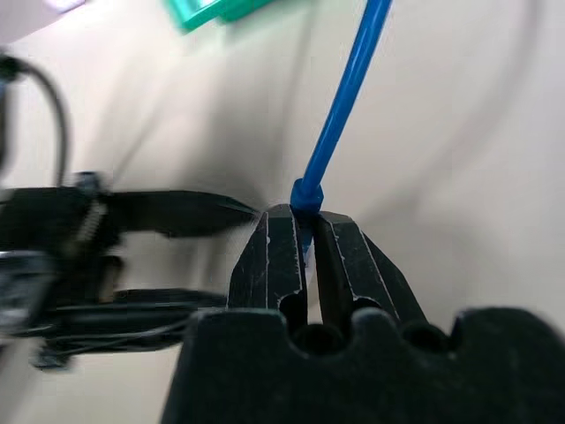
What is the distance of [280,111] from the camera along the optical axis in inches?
7.33

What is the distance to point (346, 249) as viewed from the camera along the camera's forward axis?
8.0 centimetres

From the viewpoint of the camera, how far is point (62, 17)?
1.244ft

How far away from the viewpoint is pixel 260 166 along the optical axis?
0.181 meters

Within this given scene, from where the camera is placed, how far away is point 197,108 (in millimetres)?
223

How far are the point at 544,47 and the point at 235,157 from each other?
14.1cm

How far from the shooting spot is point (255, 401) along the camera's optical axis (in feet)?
0.147

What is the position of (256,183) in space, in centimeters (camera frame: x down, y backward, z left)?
(-1.4, -17.9, 1.1)

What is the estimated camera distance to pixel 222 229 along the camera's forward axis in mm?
177

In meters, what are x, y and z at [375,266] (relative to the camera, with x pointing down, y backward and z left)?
(0.012, -0.075, -0.021)

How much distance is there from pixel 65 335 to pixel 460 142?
159 mm

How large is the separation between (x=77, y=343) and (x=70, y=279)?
0.074ft

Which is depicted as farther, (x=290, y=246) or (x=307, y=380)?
(x=290, y=246)

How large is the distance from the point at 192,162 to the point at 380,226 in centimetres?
12.1

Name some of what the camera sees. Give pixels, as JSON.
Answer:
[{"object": "blue cable", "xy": [340, 106]}]

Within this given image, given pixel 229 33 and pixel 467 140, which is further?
pixel 229 33

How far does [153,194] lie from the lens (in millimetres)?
164

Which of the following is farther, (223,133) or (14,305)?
(223,133)
